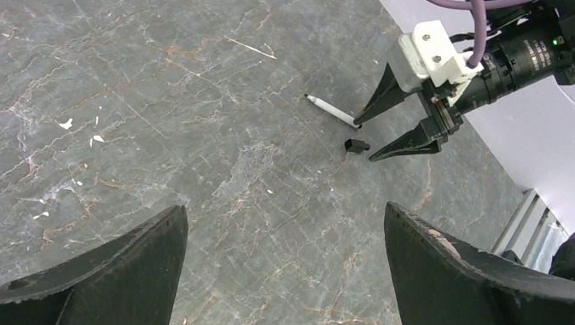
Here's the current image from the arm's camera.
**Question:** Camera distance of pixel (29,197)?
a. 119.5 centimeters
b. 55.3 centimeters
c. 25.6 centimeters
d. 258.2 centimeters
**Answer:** c.

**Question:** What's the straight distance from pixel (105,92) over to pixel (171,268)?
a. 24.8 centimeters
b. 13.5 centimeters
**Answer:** a.

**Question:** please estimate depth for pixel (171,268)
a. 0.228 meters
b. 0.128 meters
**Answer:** b.

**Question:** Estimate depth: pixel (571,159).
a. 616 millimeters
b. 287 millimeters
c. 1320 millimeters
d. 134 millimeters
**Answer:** a.

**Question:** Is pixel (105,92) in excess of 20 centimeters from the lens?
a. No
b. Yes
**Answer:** b.

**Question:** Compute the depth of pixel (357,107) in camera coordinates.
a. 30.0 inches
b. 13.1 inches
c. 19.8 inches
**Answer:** c.

